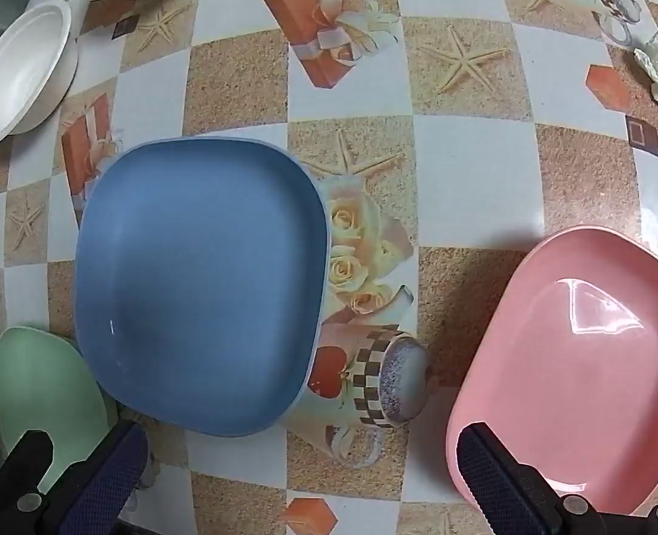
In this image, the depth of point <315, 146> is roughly 25.5 centimetres.
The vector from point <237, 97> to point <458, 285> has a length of 21.6 centimetres.
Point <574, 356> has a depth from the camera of 20.1 centimetres.
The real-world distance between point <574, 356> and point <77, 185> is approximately 43.8 centimetres.
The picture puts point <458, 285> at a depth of 23.1 centimetres.
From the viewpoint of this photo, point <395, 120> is 24.3 centimetres away.
